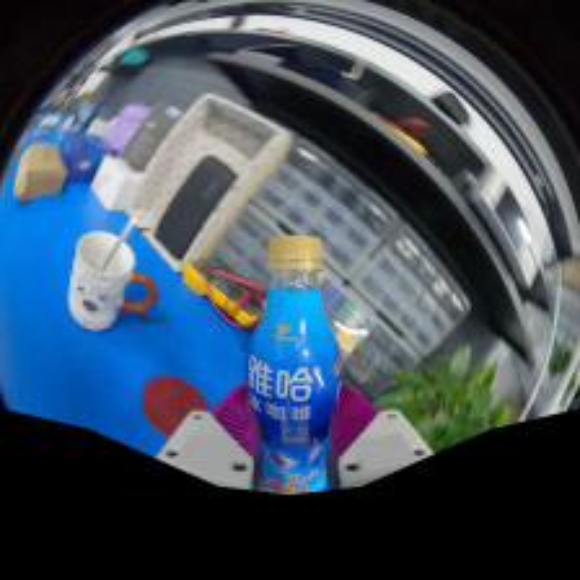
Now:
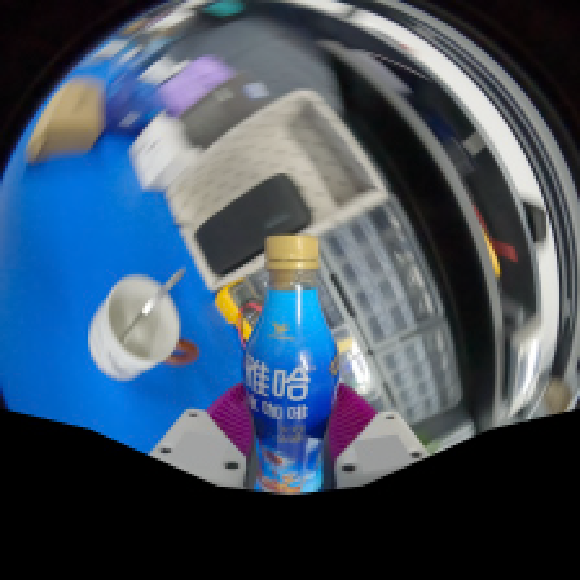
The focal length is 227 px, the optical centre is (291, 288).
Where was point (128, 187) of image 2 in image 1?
[94, 212]
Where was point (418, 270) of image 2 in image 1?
[354, 188]
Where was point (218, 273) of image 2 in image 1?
[179, 256]
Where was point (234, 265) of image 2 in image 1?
[187, 243]
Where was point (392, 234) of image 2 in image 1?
[315, 168]
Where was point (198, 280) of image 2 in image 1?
[165, 267]
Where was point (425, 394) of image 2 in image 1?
[429, 311]
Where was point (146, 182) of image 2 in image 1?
[108, 204]
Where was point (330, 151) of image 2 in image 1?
[241, 130]
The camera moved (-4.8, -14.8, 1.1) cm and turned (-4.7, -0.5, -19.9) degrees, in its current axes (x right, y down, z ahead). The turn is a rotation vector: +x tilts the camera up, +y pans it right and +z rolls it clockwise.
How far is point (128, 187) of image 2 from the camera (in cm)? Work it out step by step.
In image 1: (94, 212)
Lens distortion: too large to triangulate
Estimated depth ≈ 29.3 cm
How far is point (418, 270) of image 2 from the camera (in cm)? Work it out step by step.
In image 1: (354, 188)
Lens distortion: too large to triangulate
Estimated depth ≈ 39.1 cm
